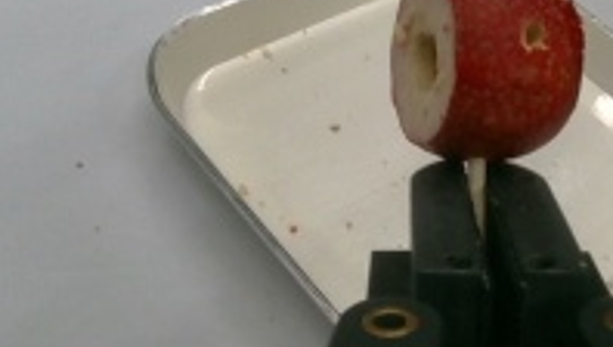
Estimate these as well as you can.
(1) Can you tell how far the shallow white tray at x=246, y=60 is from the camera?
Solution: ~22.5 cm
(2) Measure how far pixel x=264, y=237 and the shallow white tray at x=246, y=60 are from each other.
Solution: ~7.8 cm
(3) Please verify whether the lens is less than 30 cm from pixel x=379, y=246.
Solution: yes
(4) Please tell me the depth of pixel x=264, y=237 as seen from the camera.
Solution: ~16.8 cm
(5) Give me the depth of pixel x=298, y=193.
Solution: ~19.6 cm
